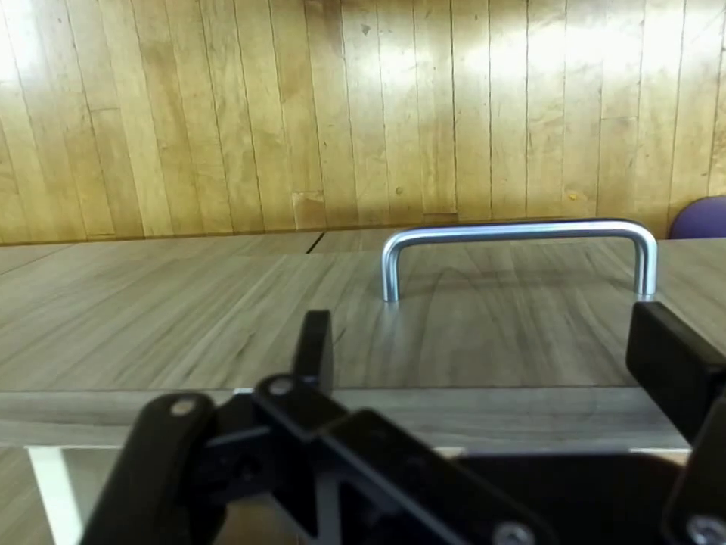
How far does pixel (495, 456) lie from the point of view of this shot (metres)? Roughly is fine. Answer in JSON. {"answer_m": 0.10}
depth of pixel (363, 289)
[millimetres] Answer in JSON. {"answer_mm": 248}
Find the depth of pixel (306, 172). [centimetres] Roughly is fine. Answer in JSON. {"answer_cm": 102}
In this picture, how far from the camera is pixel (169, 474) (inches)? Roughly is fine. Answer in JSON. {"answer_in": 4}
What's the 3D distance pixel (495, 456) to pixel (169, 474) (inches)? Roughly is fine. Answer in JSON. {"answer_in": 2}
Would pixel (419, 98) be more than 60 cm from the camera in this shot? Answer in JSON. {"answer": true}
